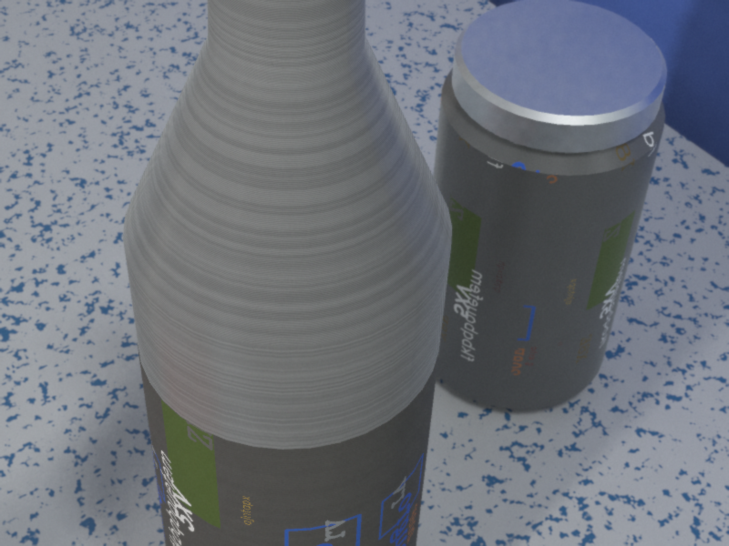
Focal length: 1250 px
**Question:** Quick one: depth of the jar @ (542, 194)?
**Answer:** 406 millimetres

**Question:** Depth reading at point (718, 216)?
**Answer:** 576 millimetres

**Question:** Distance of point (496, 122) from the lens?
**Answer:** 399 millimetres

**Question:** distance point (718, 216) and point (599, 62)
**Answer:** 193 millimetres

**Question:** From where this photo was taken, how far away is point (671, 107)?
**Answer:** 654 millimetres

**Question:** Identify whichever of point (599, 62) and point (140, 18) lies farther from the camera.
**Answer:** point (140, 18)

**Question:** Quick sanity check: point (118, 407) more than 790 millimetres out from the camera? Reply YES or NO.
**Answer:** NO

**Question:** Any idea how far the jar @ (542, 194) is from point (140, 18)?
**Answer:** 340 millimetres

